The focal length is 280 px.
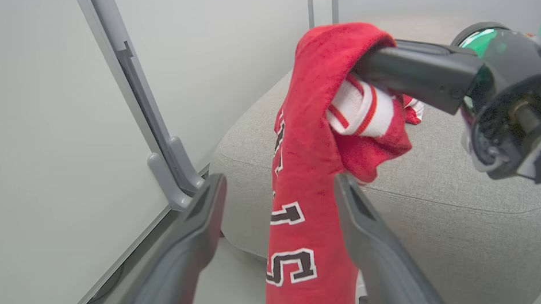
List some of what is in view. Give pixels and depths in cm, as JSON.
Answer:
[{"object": "jersey", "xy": [306, 251], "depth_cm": 15.5}]

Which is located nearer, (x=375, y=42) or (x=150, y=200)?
(x=375, y=42)

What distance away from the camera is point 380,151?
0.14 m

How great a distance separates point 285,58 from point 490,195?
1129 mm

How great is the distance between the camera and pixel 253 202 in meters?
0.48

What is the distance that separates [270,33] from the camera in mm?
1164

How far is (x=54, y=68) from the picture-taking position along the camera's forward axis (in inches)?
20.46

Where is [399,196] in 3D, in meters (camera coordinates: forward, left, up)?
(0.361, -0.172, -0.059)

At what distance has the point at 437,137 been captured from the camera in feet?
1.30

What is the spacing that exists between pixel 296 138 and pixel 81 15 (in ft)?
1.98

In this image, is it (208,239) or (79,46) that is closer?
(208,239)

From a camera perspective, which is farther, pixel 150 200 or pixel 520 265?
pixel 150 200

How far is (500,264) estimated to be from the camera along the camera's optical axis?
0.31 meters

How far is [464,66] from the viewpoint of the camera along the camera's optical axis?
0.406 ft

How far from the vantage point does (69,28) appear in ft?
1.75

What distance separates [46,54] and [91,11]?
125 millimetres

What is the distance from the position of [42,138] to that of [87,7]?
0.859ft

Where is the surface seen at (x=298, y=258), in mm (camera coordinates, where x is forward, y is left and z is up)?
(158, -16, -61)
